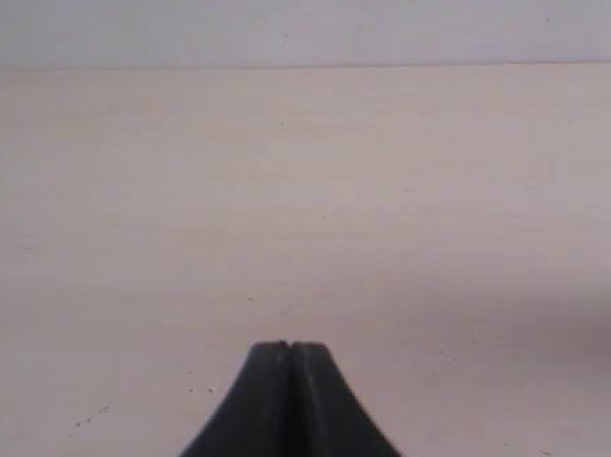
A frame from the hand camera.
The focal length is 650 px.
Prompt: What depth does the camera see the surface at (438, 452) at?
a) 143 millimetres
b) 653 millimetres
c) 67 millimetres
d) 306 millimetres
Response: d

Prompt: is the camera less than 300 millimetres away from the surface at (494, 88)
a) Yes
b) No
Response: b

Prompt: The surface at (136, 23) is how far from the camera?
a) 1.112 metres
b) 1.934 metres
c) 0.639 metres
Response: c

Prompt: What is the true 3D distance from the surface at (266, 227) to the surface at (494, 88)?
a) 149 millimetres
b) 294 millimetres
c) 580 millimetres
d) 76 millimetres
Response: b

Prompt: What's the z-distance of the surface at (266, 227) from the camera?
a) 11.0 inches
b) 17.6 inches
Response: b

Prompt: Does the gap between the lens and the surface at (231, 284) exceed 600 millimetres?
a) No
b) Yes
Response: a

